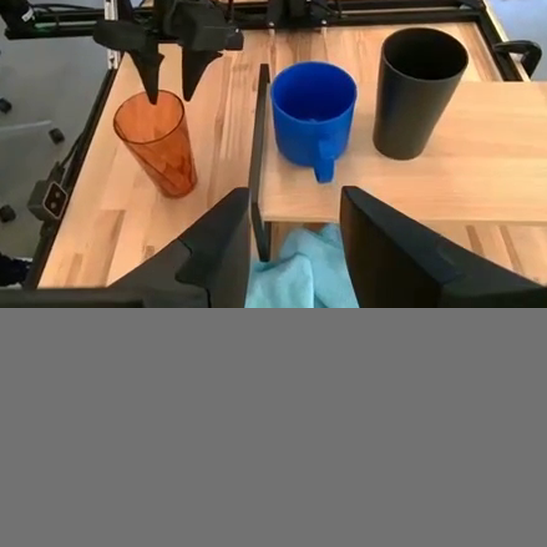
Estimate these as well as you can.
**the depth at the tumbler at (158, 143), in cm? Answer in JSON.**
{"answer_cm": 49.7}

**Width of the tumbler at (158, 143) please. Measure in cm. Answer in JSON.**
{"answer_cm": 7.8}

